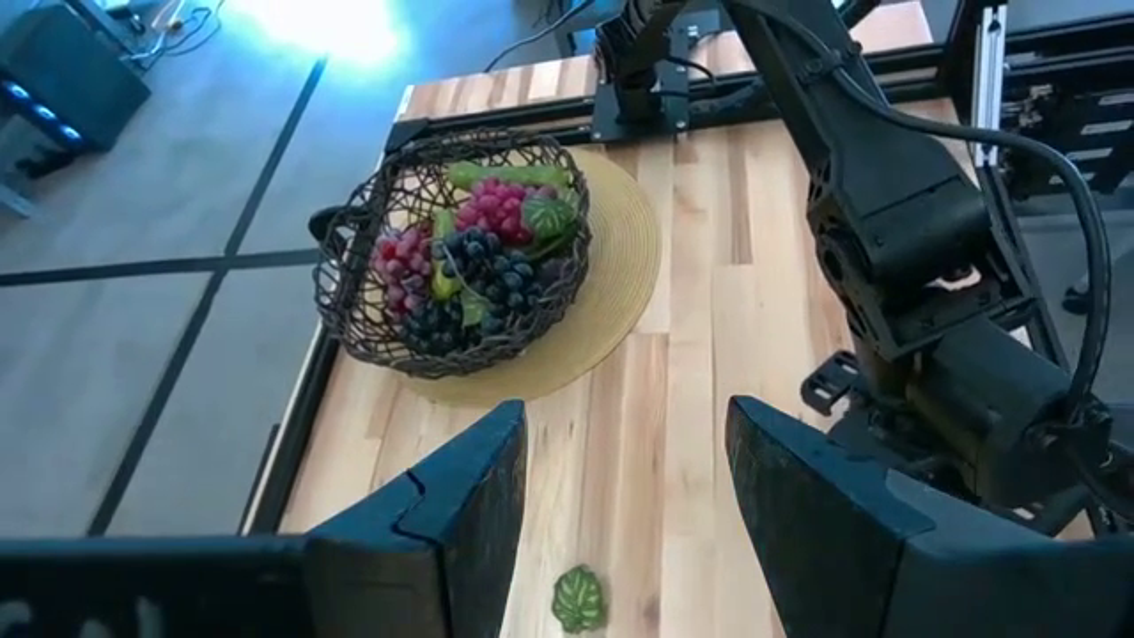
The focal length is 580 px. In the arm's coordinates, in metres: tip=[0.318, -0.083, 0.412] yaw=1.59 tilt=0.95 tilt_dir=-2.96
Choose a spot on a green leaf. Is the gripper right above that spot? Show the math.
Green leaf: pixel (576, 603)
Where the gripper would land: (707, 633)
Gap right in the picture ≈ -0.104 m
Gap up in the picture ≈ 0.024 m
Picture right, in the arm's axes = (cos(yaw), sin(yaw)) = (cos(1.59), sin(1.59)) = (-0.019, 1.000)
Picture up, in the arm's axes = (-sin(yaw), cos(yaw)) = (-1.000, -0.019)
Move = gap right × picture right + gap up × picture up = -0.104 × (-0.019, 1.000) + 0.024 × (-1.000, -0.019) = (-0.022, -0.104) m
Goal = tip + move = (0.318, -0.083) + (-0.022, -0.104) = (0.296, -0.187) m
Distance to move = √((-0.022)² + (-0.104)²) = 0.106 m
Lined up (within 0.02 m)? 0.106 ≥ 0.02, so no
